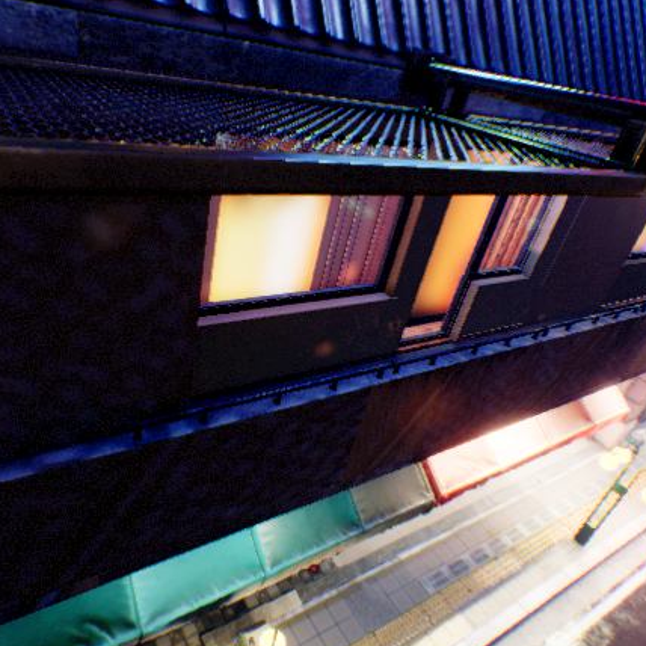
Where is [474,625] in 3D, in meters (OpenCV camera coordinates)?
(2.39, 4.85, 8.02)

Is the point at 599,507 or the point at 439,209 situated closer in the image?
the point at 439,209

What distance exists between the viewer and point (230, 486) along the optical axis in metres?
3.28

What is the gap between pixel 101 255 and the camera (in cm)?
206

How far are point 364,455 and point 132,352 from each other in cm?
236

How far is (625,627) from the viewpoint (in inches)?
352

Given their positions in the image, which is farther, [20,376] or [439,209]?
[439,209]

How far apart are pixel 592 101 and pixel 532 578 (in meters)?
9.34

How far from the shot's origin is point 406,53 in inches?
96.9

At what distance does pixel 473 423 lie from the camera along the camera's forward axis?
503 cm

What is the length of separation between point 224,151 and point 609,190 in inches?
54.1

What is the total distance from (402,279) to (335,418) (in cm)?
227

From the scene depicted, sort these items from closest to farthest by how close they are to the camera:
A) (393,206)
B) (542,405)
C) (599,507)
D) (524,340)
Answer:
(524,340) → (393,206) → (542,405) → (599,507)

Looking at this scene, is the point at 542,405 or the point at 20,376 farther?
the point at 542,405

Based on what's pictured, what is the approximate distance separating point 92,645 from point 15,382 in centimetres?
320

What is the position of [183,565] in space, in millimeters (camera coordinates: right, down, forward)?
(-1407, 2415, 4702)

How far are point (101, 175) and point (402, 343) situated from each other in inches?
224

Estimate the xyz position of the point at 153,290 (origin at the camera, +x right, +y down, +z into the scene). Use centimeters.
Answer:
(-84, -16, 230)

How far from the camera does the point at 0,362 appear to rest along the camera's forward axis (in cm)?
204

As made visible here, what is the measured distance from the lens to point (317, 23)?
215 cm

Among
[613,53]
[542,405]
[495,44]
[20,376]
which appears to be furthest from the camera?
[542,405]

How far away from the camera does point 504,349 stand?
4.58m

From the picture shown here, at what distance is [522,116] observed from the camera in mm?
3208
